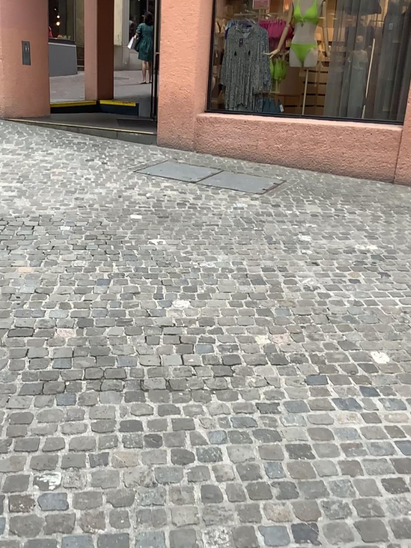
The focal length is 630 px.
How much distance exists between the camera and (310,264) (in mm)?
4135

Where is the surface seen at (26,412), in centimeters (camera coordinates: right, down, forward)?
(-72, 56, 250)

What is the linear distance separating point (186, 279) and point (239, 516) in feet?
6.50

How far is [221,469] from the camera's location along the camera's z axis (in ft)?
7.32

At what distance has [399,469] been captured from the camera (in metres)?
2.27

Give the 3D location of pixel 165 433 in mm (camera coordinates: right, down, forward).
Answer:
(-155, 620, 2422)

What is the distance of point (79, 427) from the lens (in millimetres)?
2425

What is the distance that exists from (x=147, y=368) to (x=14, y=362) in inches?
24.0

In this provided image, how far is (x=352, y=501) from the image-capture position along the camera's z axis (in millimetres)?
2101

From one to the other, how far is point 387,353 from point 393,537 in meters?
1.24

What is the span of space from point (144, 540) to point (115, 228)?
2.99 m

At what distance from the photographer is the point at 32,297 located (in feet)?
11.4

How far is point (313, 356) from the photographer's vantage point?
119 inches

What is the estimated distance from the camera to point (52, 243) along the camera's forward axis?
427cm

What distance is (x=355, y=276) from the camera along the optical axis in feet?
13.0

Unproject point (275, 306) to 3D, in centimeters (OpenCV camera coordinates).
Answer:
(39, 18, 353)

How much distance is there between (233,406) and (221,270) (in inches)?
58.4
